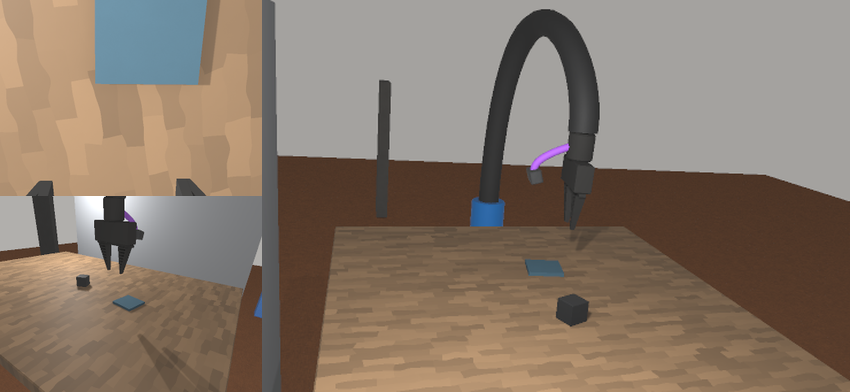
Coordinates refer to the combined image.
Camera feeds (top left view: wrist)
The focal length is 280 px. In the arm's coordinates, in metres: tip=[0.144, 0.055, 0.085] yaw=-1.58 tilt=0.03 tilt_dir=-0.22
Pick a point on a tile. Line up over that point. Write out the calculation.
Tile: at (148, 29)
Spot straight below the gripper: (111, 82)
Error right in the image: about 0.025 m
Error up in the image: about 0.037 m
Image right, in the arm's axes = (cos(yaw), sin(yaw)) = (cos(-1.58), sin(-1.58)) = (-0.009, -1.000)
Image up, in the arm's axes = (-sin(yaw), cos(yaw)) = (1.000, -0.009)
Move = error right * image right + error up * image up = 0.025 * (-0.009, -1.000) + 0.037 * (1.000, -0.009) = (0.037, -0.025) m
Goal = tip + move = (0.144, 0.055) + (0.037, -0.025) = (0.181, 0.030) m
Length of the move = sqrt(0.037^2 + (-0.025)^2) = 0.045 m
Lined up to begin with (within 0.02 m)? 0.045 >= 0.02, so no
